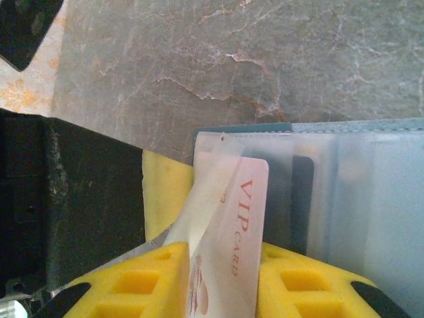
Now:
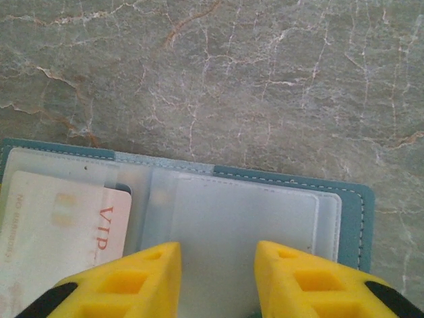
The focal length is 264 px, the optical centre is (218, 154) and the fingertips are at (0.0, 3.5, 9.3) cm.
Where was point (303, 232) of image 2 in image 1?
out of view
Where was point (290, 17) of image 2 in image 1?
out of view
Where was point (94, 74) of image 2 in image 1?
[279, 45]
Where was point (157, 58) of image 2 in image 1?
[358, 0]
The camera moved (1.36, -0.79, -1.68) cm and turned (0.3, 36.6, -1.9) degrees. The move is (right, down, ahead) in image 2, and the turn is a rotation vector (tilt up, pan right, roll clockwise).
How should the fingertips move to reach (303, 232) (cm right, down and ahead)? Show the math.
Same point in image 1: out of view, so can't triangulate
Estimated depth ≈ 9.5 cm
Right of the camera = (x - centre x) · depth / focal length = (303 - 218) · 9.5 / 264 = 3.1 cm
Down from the camera = (y - centre y) · depth / focal length = (232 - 154) · 9.5 / 264 = 2.8 cm
From the fingertips = (right, down, depth) - fingertips = (3.1, 2.8, 9.5) - (0.0, 3.5, 9.3) = (3.1, -0.7, 0.2) cm
Between the fingers? maybe
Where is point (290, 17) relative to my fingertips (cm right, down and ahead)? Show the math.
Same point in image 1: out of view, so can't triangulate
Estimated depth ≈ 10.4 cm
Right of the camera = (x - centre x) · depth / focal length = (290 - 218) · 10.4 / 264 = 2.8 cm
Down from the camera = (y - centre y) · depth / focal length = (17 - 154) · 10.4 / 264 = -5.4 cm
From the fingertips = (right, down, depth) - fingertips = (2.8, -5.4, 10.4) - (0.0, 3.5, 9.3) = (2.8, -8.9, 1.1) cm
Between the fingers? no
